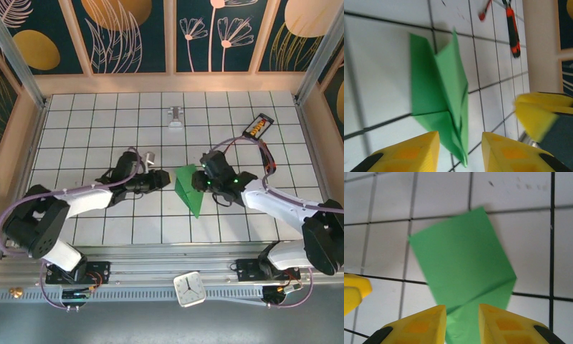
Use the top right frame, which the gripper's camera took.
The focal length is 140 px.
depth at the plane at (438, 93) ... 0.191 m
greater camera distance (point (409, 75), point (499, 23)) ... point (499, 23)
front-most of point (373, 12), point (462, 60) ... point (373, 12)
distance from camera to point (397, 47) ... 0.149 m
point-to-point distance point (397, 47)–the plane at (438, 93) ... 0.076 m
